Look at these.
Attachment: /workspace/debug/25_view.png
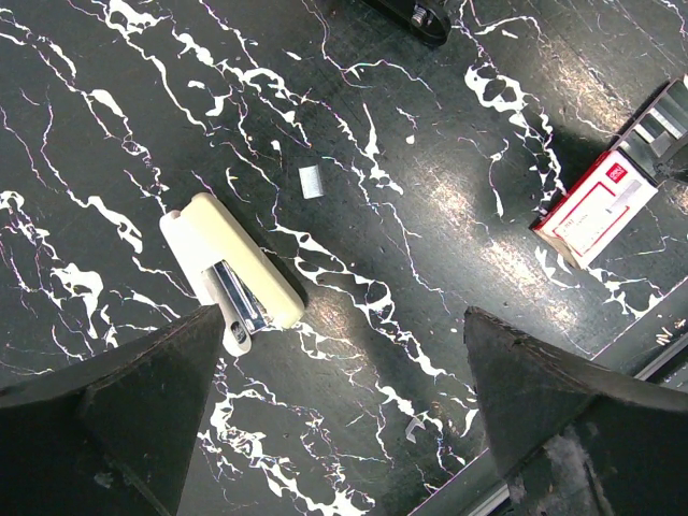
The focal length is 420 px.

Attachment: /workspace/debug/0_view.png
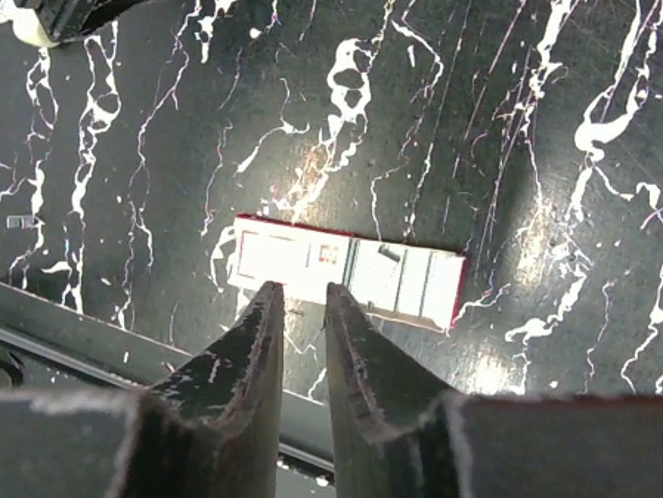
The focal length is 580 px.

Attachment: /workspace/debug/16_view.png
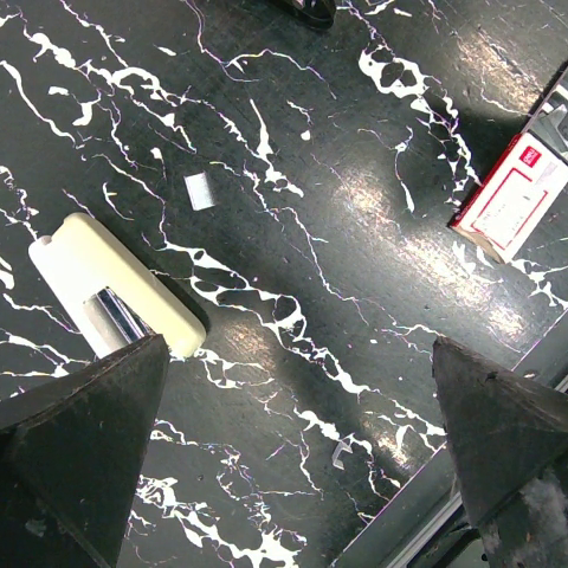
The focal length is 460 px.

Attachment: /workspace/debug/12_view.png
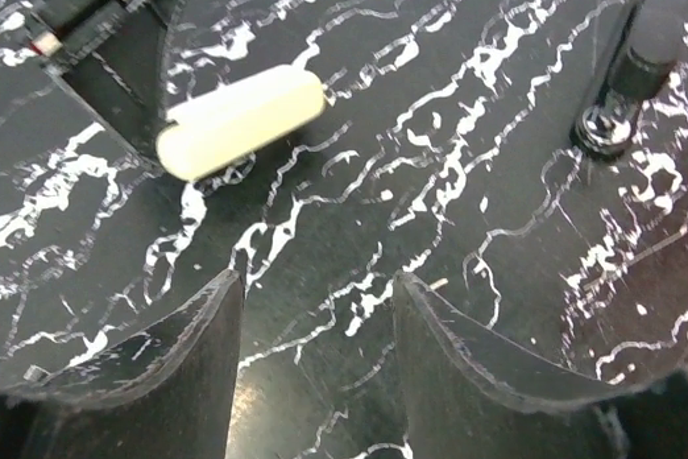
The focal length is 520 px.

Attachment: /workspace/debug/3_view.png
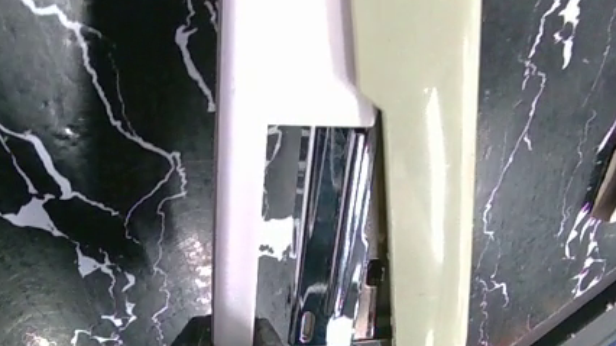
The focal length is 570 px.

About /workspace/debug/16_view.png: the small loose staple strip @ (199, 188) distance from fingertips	0.164 m.
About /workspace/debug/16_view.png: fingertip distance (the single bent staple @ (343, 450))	0.176 m.
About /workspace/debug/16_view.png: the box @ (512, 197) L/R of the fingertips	Right.
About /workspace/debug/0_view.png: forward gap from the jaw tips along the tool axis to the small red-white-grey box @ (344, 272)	0.101 m.
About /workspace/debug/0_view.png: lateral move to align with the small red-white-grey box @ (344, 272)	0.019 m to the right.
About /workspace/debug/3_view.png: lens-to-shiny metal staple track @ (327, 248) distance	0.113 m.
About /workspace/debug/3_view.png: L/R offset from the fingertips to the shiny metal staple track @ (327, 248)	0.020 m to the right.
